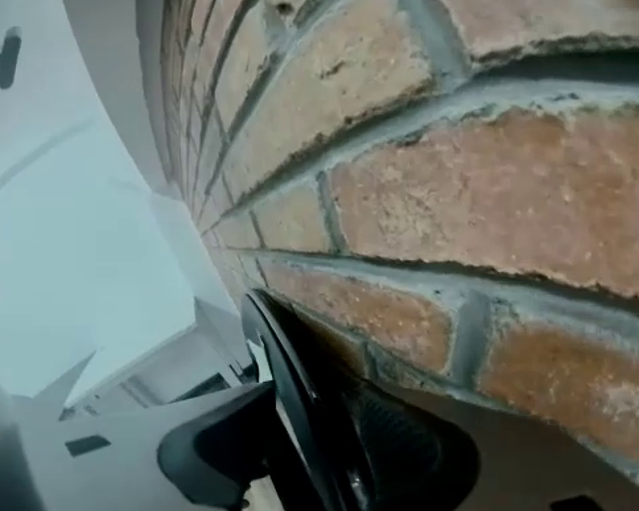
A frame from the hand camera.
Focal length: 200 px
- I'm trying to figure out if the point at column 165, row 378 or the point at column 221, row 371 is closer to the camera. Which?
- Pretty sure it's the point at column 221, row 371.
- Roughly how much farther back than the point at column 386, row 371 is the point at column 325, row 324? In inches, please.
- That's about 1.8 inches.
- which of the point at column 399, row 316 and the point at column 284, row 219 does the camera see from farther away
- The point at column 284, row 219 is farther.
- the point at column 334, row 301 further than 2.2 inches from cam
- yep
